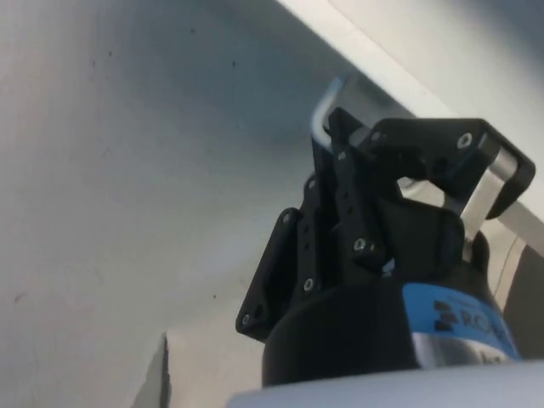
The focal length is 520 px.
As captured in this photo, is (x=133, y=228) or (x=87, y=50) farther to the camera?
(x=133, y=228)

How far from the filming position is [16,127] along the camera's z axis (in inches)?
18.81

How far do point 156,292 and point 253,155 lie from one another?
0.180 m

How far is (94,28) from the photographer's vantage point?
466mm

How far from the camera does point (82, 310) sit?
0.544 m

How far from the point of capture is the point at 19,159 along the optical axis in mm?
487

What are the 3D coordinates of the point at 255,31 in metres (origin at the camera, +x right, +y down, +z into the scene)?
(-0.018, -0.173, 0.492)

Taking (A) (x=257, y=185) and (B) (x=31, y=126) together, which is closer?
(B) (x=31, y=126)

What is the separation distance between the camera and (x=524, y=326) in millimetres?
664

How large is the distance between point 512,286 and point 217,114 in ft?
1.375

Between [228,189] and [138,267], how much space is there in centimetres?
12.4

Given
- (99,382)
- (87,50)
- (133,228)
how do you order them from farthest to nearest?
(99,382) > (133,228) > (87,50)

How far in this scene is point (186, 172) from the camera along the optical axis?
1.708 ft

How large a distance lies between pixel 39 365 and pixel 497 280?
1.760ft

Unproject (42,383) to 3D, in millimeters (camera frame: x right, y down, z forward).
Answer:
(-248, 184, 561)

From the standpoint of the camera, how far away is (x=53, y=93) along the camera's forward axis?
475 millimetres

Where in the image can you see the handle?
(327, 106)

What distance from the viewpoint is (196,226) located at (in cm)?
54.0
